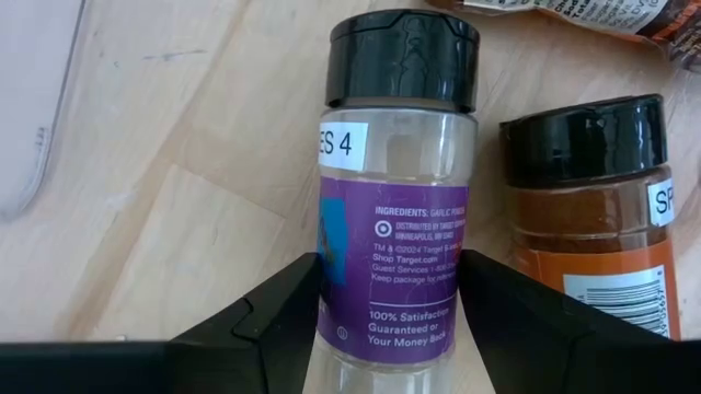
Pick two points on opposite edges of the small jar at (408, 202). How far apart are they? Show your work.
True span ≈ 3.8 cm
Opposite edges: (320, 201), (466, 203)
Span in pixels = sqrt((466 - 320)^2 + (203 - 201)^2) = 146 px
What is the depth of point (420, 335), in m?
0.090
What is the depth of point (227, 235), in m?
0.126
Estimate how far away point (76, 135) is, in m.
0.117
